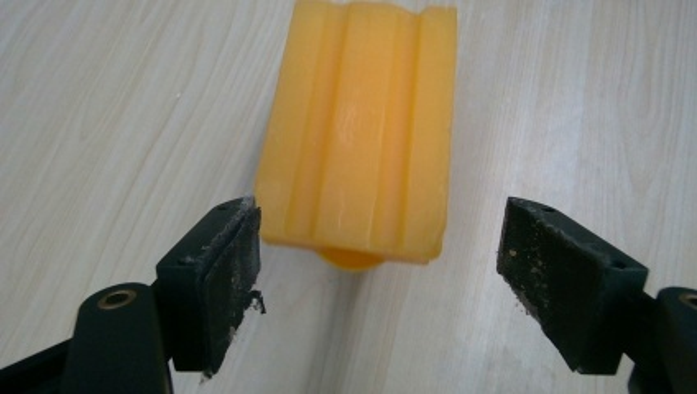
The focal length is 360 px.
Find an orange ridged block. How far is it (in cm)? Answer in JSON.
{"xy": [352, 187], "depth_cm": 12.7}
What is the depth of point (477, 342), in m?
0.190
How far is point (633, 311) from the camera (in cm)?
6.6
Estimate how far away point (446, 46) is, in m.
0.141
